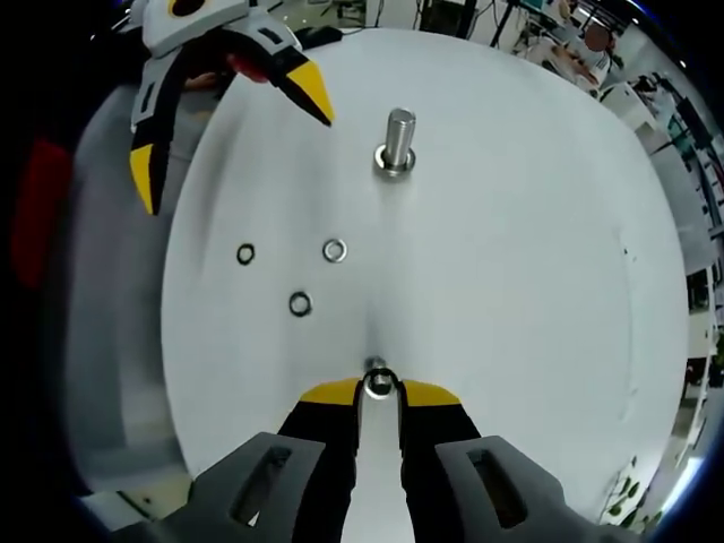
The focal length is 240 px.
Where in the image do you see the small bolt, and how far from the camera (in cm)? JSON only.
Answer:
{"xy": [379, 381], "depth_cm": 12.8}

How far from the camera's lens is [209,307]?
17.7 cm

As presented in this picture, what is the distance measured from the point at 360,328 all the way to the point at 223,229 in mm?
155

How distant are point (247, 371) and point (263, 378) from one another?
1.5cm

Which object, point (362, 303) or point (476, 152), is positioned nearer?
point (362, 303)

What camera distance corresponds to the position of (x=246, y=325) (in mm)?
175

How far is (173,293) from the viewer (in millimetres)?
179

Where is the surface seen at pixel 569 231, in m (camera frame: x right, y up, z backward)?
(0.226, 0.052, -0.199)

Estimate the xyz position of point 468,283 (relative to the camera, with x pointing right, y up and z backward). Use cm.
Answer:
(8.1, -0.5, -18.5)

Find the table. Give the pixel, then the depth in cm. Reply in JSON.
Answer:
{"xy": [509, 284], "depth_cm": 18.6}

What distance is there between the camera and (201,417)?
0.511 feet

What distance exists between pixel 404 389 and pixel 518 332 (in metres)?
0.14

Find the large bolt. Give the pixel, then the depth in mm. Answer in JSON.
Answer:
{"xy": [395, 140], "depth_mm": 160}

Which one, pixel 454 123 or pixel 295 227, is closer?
pixel 295 227

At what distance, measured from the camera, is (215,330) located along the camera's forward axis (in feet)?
0.57

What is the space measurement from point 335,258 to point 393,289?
51mm

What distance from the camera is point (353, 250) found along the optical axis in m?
0.19

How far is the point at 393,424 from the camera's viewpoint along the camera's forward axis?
0.16m

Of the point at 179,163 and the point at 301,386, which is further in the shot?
the point at 179,163

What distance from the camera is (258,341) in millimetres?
173
